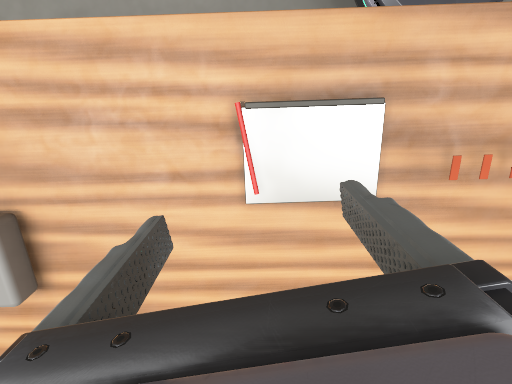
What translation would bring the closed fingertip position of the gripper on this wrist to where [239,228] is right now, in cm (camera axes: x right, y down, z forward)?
(-2.2, 3.7, 23.7)

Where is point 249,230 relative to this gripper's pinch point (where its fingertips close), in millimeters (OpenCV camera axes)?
(-8, 41, 238)

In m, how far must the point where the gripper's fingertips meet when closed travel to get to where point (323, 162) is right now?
0.224

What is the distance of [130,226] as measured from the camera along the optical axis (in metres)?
0.420

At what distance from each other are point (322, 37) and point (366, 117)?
0.109 m

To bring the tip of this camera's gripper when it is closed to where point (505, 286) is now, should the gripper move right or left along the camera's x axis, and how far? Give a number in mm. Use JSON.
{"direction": "right", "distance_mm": 65}

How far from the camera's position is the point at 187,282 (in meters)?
0.450

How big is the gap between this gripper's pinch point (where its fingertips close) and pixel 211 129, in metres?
0.222

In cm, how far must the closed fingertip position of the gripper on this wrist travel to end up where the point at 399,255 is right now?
9.7

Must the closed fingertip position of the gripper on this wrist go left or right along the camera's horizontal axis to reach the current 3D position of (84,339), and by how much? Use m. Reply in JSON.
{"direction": "left", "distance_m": 0.040}

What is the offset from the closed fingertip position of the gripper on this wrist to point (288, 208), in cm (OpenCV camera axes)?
(4.7, 0.8, 22.7)

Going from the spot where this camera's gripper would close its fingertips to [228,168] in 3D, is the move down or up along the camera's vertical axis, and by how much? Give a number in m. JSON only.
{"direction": "up", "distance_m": 0.047}

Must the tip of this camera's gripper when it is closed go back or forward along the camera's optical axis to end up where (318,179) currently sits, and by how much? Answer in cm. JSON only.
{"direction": "forward", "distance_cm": 20.6}

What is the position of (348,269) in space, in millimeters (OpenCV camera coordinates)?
(141, 118, 444)

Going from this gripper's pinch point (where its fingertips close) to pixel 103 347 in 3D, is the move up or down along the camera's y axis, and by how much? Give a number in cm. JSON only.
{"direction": "down", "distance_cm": 2.0}

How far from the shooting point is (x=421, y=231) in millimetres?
107

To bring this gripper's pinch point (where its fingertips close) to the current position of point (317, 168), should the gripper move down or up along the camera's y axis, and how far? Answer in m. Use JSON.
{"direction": "up", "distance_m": 0.046}

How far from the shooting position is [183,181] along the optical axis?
0.399 metres

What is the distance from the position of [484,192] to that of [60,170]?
1.910ft

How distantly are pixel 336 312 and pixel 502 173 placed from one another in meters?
0.465
